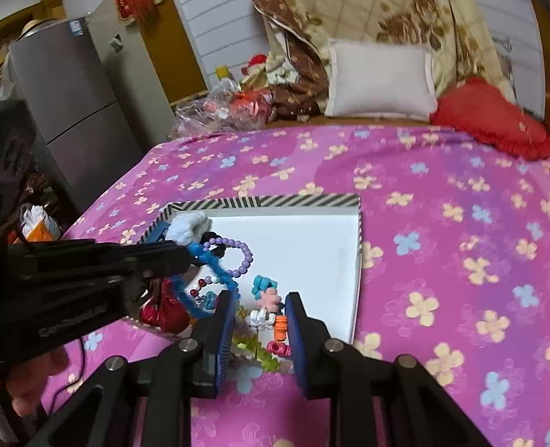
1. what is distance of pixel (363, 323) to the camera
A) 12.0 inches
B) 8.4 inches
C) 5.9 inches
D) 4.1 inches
B
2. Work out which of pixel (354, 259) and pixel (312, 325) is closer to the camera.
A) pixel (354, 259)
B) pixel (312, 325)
B
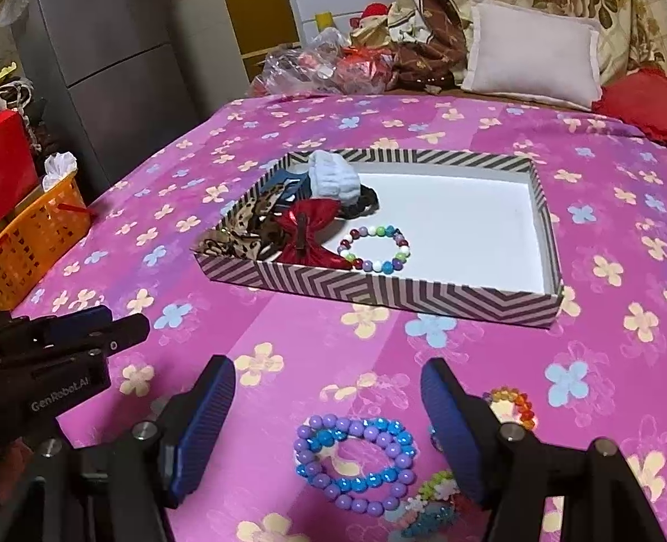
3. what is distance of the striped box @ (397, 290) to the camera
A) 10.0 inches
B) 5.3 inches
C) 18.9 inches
A
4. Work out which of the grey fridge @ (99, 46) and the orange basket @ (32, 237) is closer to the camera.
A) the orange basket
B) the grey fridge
A
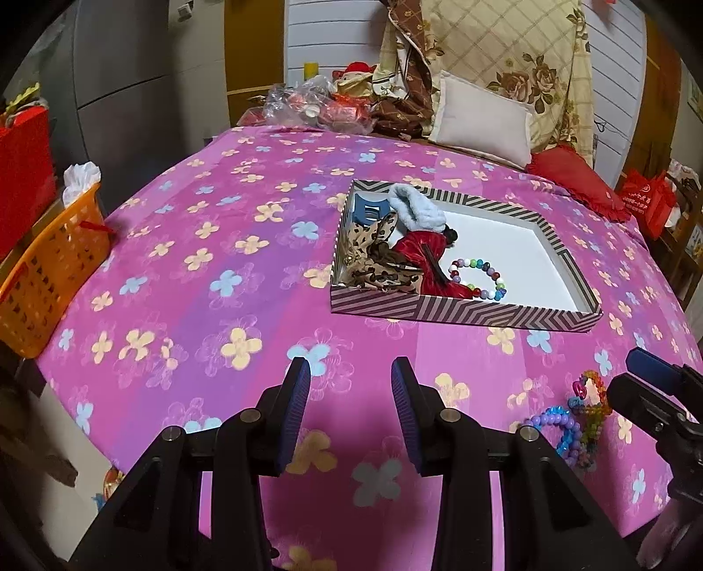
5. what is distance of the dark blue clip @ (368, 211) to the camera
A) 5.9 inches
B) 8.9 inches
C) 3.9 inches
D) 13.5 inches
D
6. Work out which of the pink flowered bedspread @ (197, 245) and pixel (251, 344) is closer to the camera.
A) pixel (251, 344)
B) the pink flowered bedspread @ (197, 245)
A
